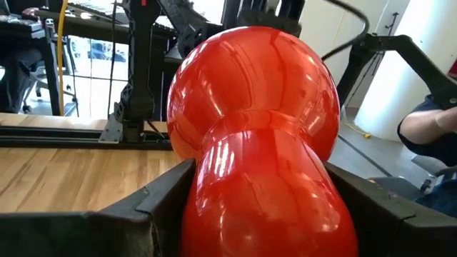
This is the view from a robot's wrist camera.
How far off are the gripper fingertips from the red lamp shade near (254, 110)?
3.0 centimeters.
